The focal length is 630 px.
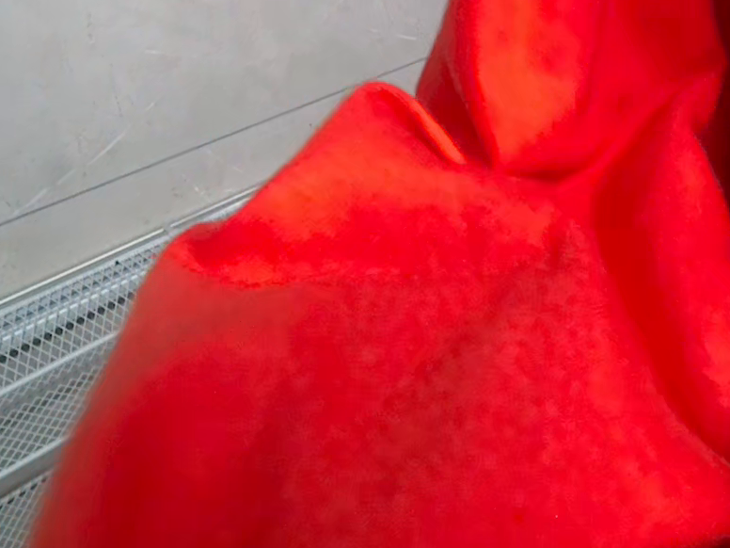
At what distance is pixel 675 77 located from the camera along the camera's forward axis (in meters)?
0.100

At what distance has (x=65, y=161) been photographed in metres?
0.537

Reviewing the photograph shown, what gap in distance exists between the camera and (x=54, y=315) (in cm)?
54.2

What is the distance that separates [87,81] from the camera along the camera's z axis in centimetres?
52.9

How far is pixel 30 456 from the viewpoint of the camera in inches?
18.28

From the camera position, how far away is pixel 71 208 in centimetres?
54.9

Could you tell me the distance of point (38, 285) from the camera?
1.773ft

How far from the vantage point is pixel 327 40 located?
0.605 m

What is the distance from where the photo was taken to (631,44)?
10.2 centimetres
